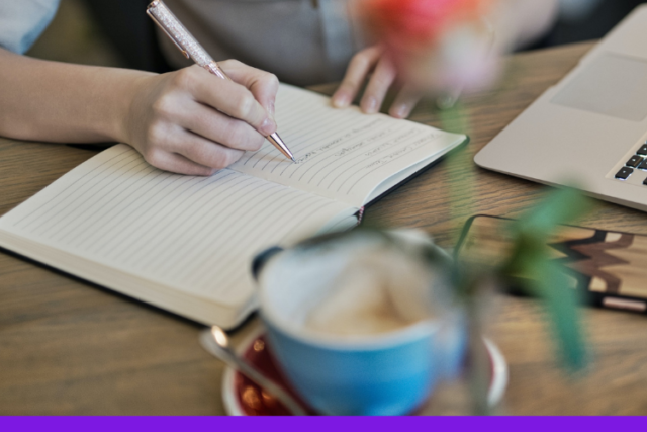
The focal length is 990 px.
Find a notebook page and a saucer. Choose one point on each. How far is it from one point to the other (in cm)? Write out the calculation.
Notebook page: at (170, 223), depth ≈ 57.8 cm
Saucer: at (264, 360), depth ≈ 48.8 cm
Gap in the image plane ≈ 9.5 cm
Depth gap = 57.8 − 48.8 = 9.0 cm
Distance = √(gap in the image plane² + depth gap²) = √(9.5² + 9.0²) = 13.1 cm
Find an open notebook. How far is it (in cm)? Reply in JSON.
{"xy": [216, 210], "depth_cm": 58.5}
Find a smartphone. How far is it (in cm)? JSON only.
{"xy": [602, 265], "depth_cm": 54.0}
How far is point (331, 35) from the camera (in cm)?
92.5
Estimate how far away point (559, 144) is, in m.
0.66
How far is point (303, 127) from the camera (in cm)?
68.4
